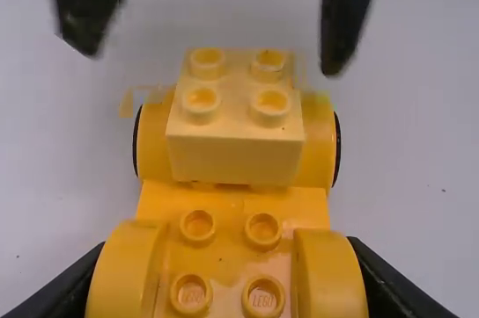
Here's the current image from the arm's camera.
Teleop here, how wide is the pale yellow block located at (235, 152) so I can set the jaws?
The estimated width of the pale yellow block located at (235, 152) is 3.3 centimetres.
Checking: how far is the pale yellow block located at (235, 152) from my camera right now?
The camera is separated from the pale yellow block located at (235, 152) by 8.4 centimetres.
